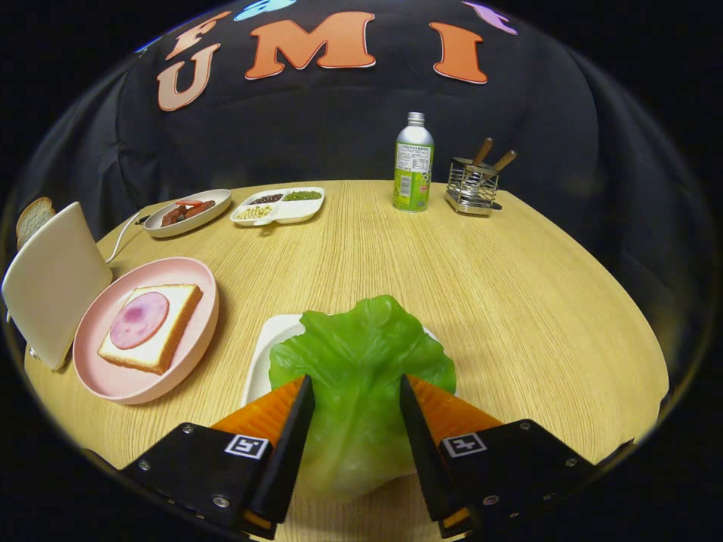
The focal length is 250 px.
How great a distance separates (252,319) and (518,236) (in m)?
0.413

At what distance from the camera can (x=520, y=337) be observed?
0.598 ft

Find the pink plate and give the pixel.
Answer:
[102, 376]

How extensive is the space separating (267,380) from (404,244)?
0.848ft

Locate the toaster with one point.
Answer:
(54, 282)

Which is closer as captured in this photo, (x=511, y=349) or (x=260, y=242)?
(x=511, y=349)

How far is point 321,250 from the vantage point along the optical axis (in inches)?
12.86

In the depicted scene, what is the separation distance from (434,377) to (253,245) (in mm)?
316

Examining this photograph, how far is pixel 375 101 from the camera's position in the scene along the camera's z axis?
19.99 inches

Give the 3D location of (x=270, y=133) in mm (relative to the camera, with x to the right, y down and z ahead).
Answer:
(-265, -472, 589)

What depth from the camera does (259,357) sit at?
16.3cm

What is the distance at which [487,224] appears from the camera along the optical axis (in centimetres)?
39.4

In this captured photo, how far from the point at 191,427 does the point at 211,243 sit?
14.56 inches

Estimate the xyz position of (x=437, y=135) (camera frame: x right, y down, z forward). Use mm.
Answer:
(212, -433, 565)

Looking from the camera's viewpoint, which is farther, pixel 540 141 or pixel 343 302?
pixel 540 141

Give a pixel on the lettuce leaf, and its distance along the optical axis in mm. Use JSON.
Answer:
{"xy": [358, 362], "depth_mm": 143}

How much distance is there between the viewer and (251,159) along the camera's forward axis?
2.138 ft

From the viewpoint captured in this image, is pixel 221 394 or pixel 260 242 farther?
pixel 260 242

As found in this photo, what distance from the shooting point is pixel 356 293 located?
247 millimetres

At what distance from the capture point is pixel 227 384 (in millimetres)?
151

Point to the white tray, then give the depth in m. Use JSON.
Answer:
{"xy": [264, 343], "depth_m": 0.174}
